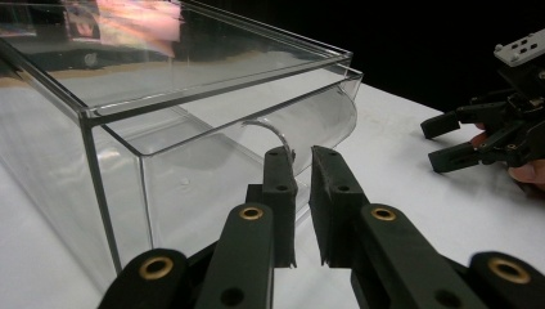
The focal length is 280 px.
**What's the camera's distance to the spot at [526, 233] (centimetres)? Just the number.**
23.6

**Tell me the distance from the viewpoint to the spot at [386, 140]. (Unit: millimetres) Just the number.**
337

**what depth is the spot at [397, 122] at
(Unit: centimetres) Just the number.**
38.8

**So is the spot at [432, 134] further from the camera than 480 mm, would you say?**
no

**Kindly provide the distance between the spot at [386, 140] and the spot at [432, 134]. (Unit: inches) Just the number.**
2.6

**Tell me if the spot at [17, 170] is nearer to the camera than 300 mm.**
yes

